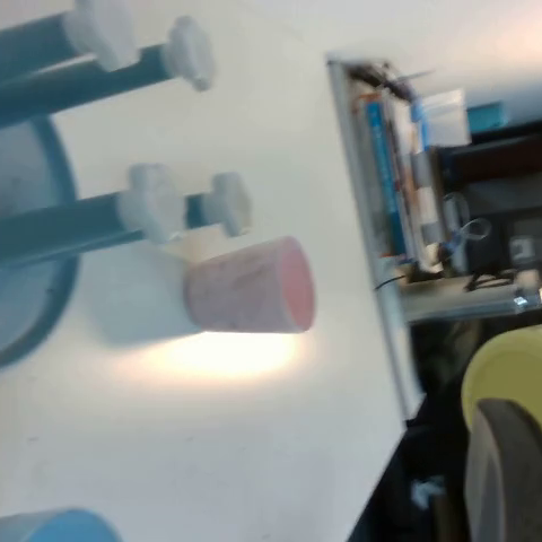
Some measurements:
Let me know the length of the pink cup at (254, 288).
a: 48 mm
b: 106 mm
b

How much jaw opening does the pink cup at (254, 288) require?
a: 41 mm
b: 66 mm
b

